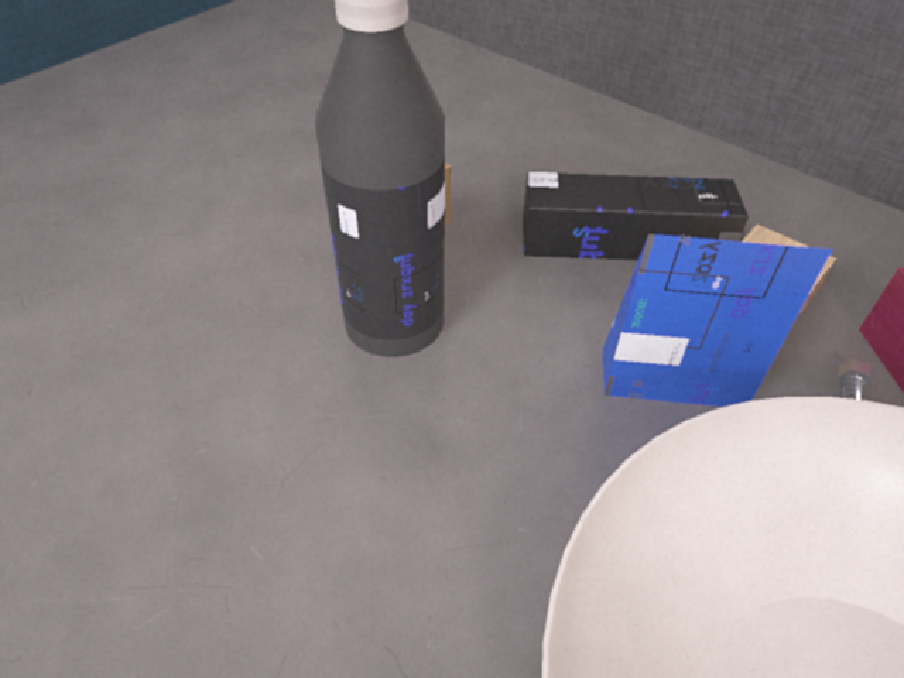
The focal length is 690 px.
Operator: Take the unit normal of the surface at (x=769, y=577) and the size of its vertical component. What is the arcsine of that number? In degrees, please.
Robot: 60 degrees
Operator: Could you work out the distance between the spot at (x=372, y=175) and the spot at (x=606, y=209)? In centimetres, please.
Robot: 18.3 centimetres
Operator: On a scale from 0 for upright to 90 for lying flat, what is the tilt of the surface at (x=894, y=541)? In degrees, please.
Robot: 55 degrees
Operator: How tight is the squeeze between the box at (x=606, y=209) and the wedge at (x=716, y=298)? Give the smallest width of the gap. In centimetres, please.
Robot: 8.1 centimetres
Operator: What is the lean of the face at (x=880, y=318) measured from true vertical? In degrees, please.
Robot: 0 degrees
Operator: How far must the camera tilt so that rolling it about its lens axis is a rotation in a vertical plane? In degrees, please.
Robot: 47 degrees
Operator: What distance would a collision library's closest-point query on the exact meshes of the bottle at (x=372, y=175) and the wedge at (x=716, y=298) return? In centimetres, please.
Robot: 9.6 centimetres
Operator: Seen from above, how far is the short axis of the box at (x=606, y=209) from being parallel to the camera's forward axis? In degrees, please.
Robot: 3 degrees
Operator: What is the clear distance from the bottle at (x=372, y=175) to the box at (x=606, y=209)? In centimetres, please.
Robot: 7.3 centimetres
